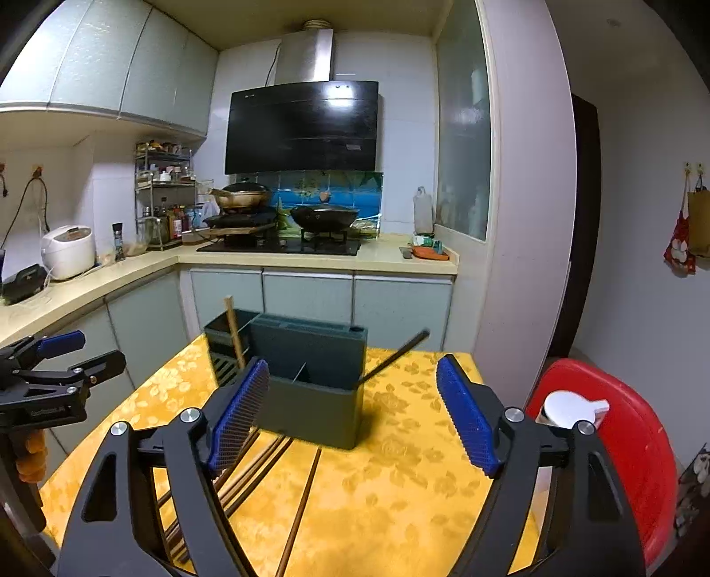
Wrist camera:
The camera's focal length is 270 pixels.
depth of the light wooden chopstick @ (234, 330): 12 in
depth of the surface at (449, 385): 4 in
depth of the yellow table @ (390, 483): 11 in
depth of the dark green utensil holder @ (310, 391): 12 in
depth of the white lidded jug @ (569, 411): 15 in
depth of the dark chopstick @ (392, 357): 10 in
